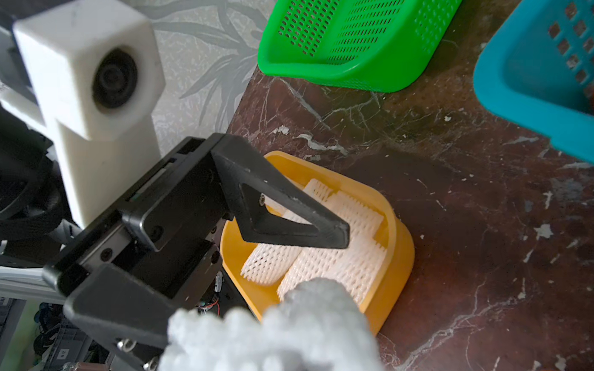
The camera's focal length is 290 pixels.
camera range to the point at (74, 26) (cm): 7.6
the point at (184, 35) depth (from camera) (cm): 63.1
closer: the point at (181, 264) or the point at (414, 283): point at (181, 264)
lens-to-point at (449, 363) distance (cm): 23.0
sensor-to-point at (521, 260) distance (cm): 22.7
